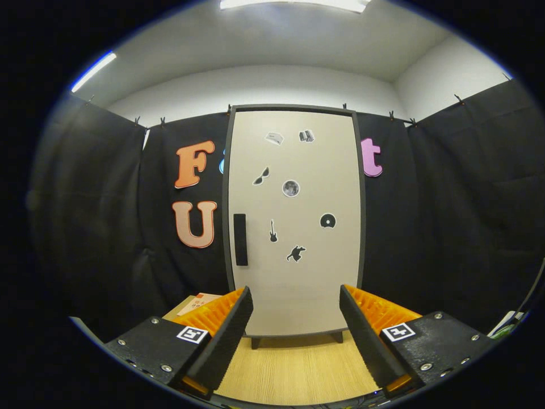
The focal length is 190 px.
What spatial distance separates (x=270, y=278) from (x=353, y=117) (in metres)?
0.482

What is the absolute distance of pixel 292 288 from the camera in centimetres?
37.0

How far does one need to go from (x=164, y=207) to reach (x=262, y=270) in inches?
31.78

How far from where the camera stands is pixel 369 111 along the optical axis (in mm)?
1078

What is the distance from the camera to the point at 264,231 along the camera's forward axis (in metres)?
0.376

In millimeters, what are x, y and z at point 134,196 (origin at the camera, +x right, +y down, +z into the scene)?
(-821, -62, 879)

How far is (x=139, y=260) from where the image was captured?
0.842m

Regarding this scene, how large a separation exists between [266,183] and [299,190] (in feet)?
0.227

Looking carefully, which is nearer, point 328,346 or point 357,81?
point 328,346

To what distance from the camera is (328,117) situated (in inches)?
15.23

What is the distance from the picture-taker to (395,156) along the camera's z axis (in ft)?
3.014

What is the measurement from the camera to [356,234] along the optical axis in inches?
14.89

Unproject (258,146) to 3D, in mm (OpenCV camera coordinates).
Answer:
(-33, -141, 381)

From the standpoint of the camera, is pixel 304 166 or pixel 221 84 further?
pixel 221 84

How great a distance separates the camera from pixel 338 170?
0.383 metres

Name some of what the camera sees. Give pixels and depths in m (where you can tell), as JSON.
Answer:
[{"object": "small box", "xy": [197, 303]}, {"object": "dark handle", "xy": [240, 239], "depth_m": 0.368}, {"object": "wooden worktop", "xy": [295, 369]}, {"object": "shoe cabinet", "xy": [295, 227], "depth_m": 0.377}]

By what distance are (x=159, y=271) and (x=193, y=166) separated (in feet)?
2.353

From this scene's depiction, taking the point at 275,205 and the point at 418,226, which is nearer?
the point at 275,205
